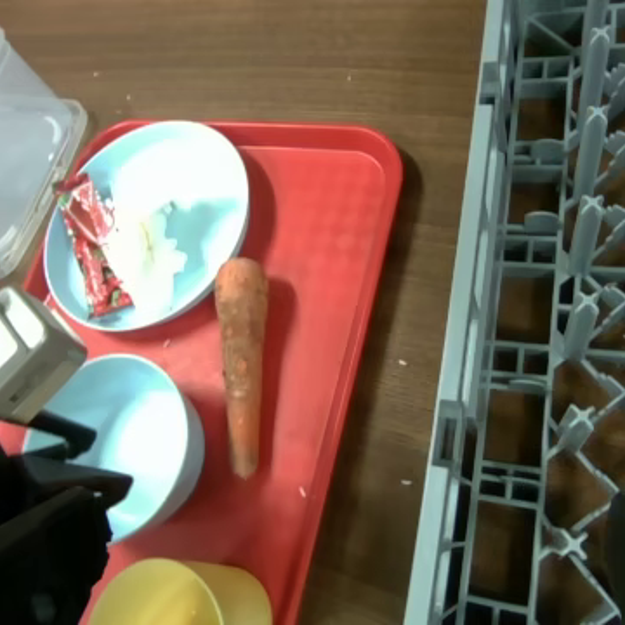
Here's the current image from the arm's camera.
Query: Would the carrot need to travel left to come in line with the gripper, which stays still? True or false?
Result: false
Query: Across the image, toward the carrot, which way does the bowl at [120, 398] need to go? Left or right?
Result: right
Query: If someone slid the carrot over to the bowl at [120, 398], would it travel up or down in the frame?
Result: down
